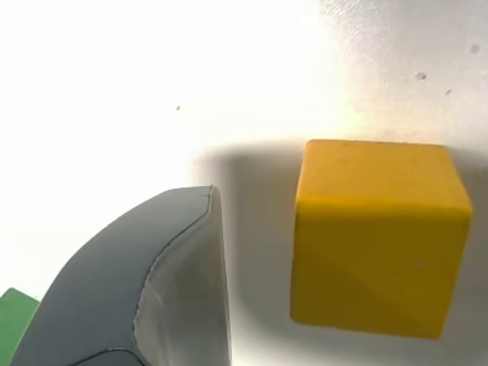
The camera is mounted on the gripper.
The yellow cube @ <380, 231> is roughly 3.8 cm across.
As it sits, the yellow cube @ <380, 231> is 4.8 cm tall.
